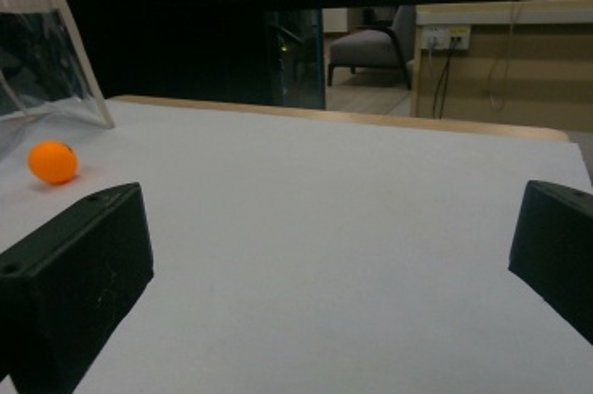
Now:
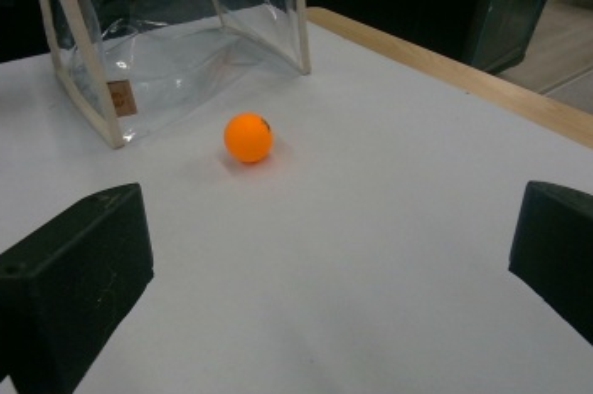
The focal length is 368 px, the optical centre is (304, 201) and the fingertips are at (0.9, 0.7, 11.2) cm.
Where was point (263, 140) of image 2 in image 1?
[68, 160]
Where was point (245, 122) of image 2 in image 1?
[46, 146]
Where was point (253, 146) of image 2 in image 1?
[59, 166]
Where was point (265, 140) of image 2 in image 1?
[70, 160]
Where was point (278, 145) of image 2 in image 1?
[87, 168]
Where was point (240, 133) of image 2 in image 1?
[43, 157]
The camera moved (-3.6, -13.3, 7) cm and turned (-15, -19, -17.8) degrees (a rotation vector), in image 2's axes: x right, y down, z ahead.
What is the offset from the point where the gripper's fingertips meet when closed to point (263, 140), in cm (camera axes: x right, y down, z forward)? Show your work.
In image 1: (68, 160)
Lens distortion: small
Corrected for the turn = (68, 160) rotated by (15, 19, 17.8) degrees = (237, 20)
Shift in y = 20 - 140 = -120 px
Pixels from centre = 20 - 201 = -181 px
Depth = (focal length * move down - pixels from centre * move ahead) / shift = (368 * (-13.3) - (-181) * 7) / (-120) = (-4894.4 - (-1267)) / (-120) = -3627.4 / (-120) = 30.2 cm
Right of the camera = (x - centre x) * depth / focal length = (263 - 304) * 30.2 / 368 = -3.4 cm
Down from the camera = (y - centre y) * depth / focal length = (140 - 201) * 30.2 / 368 = -5.0 cm
From the fingertips = (right, down, depth) - fingertips = (-3.4, -5.0, 30.2) - (0.9, 0.7, 11.2) = (-4.3, -5.7, 19.0) cm
Between the fingers? no
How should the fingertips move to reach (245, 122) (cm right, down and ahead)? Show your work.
In image 1: (46, 146)
Lens distortion: small
Corrected for the turn = (46, 146) rotated by (15, 19, 17.8) degrees = (222, 2)
Shift in y = 2 - 122 = -120 px
Pixels from centre = 2 - 201 = -199 px
Depth = (focal length * move down - pixels from centre * move ahead) / shift = (368 * (-13.3) - (-199) * 7) / (-120) = (-4894.4 - (-1393)) / (-120) = -3501.4 / (-120) = 29.2 cm
Right of the camera = (x - centre x) * depth / focal length = (245 - 304) * 29.2 / 368 = -4.7 cm
Down from the camera = (y - centre y) * depth / focal length = (122 - 201) * 29.2 / 368 = -6.3 cm
From the fingertips = (right, down, depth) - fingertips = (-4.7, -6.3, 29.2) - (0.9, 0.7, 11.2) = (-5.6, -7.0, 18.0) cm
Between the fingers? no
